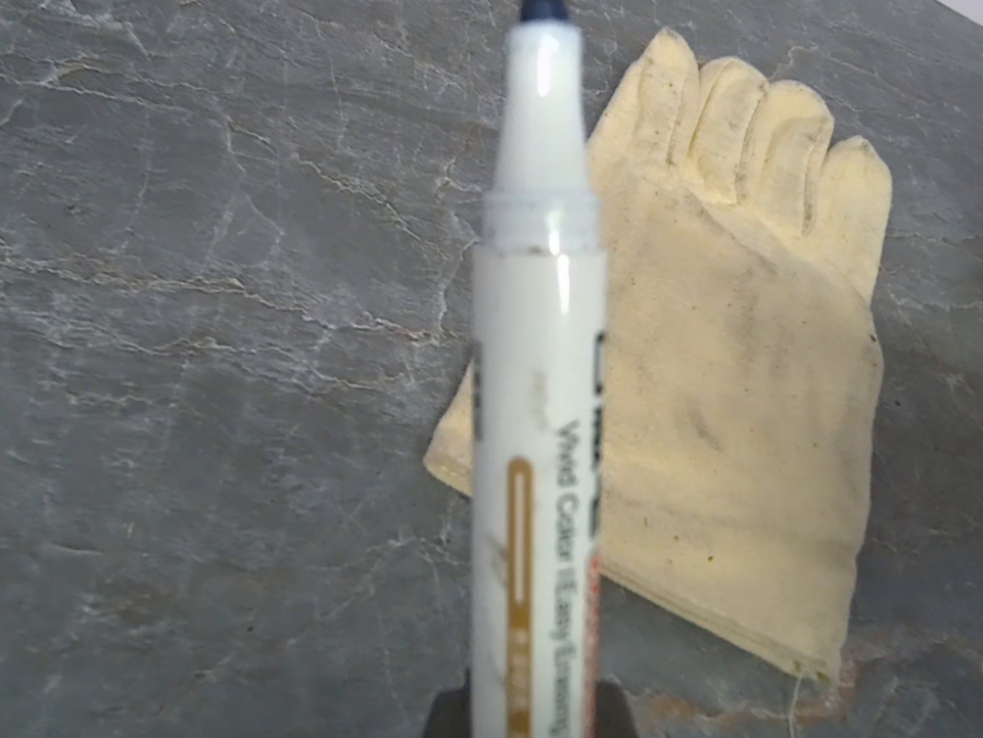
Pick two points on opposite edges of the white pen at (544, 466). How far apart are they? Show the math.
Actual span ≈ 1.2 cm
Edges: (472, 466), (598, 467)
Span in pixels = √((598 - 472)² + (467 - 466)²) = 126 px
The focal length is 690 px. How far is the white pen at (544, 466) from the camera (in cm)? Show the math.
Depth = focal length · actual span / span in pixels = 690 · 1.2 / 126 = 6.6 cm
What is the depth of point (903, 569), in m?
0.233
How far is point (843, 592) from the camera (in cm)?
20.8
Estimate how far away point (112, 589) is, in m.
0.157
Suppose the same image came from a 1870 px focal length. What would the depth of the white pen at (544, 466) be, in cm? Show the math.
Depth = focal length · actual span / span in pixels = 1870 · 1.2 / 126 = 17.8 cm
